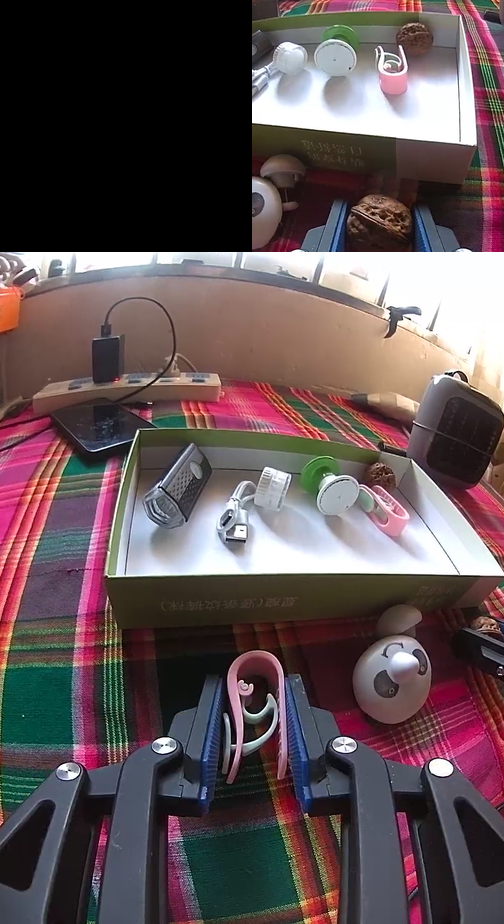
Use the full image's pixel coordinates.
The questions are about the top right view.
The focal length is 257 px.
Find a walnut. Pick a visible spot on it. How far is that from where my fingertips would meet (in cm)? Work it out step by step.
Where the fingertips would meet: at (379, 212), depth: about 12.9 cm
Walnut: at (380, 224), depth: about 10.5 cm
Forward = object depth - fingertip depth = 10.5 - 12.9 = -2.4 cm
Right of the fingertips: about 0.0 cm
Down from the fingertips: about -0.1 cm
Total distance = sqrt(forward^2 + right^2 + down^2) = sqrt((-2.4)^2 + 0.0^2 + (-0.1)^2) = 2.4 cm
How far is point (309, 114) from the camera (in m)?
0.183
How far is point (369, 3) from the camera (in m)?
0.304
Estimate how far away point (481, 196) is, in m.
0.132
